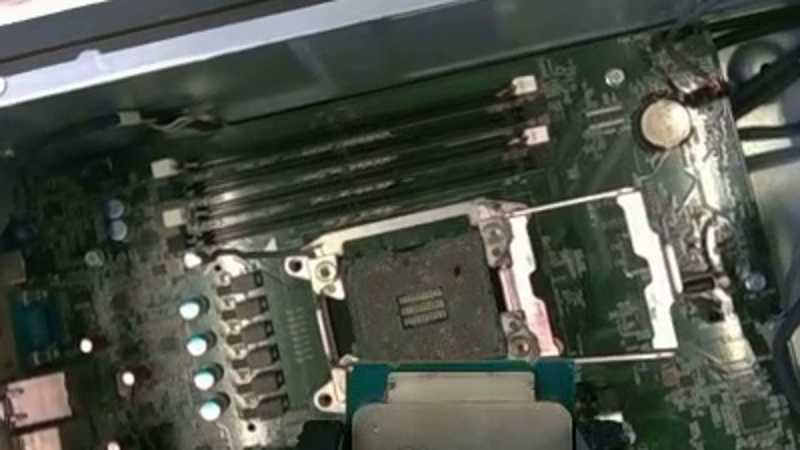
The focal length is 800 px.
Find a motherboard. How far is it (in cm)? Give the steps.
Pixel: (551, 205)
Endpoints: (4, 290), (774, 285)
Size in pixels = √((774 − 4)² + (290 − 285)²) = 770 px
Real size ≈ 31.2 cm
Depth = focal length × real size / size in pixels = 800 × 31.2 / 770 = 32.4 cm
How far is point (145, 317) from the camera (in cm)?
32.6
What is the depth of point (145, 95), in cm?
26.7
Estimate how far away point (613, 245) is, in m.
0.325
